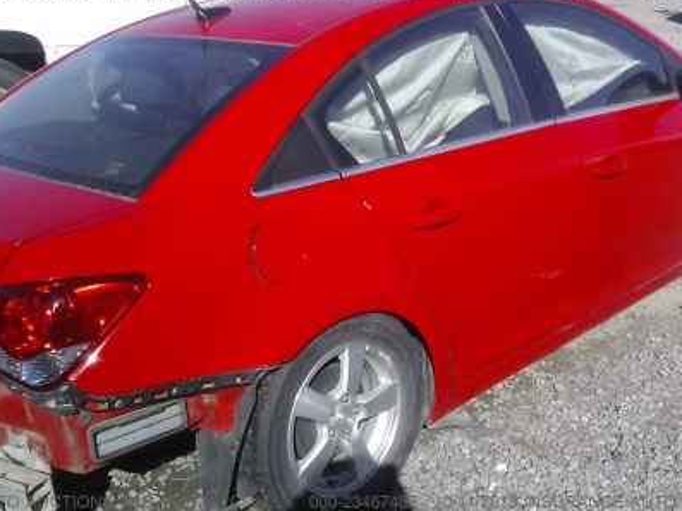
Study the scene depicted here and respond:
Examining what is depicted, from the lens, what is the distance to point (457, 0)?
355cm

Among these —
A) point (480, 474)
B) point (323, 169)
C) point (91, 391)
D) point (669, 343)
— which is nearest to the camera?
point (91, 391)

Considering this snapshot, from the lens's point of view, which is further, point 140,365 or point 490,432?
point 490,432

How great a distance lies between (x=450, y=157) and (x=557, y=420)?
1.27 m

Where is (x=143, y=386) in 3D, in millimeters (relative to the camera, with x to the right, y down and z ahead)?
(-530, 350, 2507)

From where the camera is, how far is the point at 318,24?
326cm

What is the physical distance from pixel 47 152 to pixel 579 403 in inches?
93.4

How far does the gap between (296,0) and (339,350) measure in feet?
4.83

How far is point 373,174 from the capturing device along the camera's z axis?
304 cm

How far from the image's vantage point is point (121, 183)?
273 centimetres

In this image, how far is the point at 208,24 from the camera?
3543mm

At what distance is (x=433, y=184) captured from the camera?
3.16 metres

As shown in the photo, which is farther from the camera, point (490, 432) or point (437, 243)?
point (490, 432)

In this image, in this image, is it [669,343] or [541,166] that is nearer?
[541,166]

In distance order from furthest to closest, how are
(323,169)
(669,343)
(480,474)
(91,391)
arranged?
(669,343)
(480,474)
(323,169)
(91,391)

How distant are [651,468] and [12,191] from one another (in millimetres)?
2454

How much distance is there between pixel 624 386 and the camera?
13.6 feet

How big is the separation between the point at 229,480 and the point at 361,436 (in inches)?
22.8

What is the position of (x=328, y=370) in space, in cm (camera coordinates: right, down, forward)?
(-4, 38, 308)

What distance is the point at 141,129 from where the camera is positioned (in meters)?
3.01

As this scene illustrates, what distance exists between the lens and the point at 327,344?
290cm

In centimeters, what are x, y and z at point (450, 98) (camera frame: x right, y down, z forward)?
(39, -56, 345)

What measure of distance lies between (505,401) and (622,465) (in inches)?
23.4
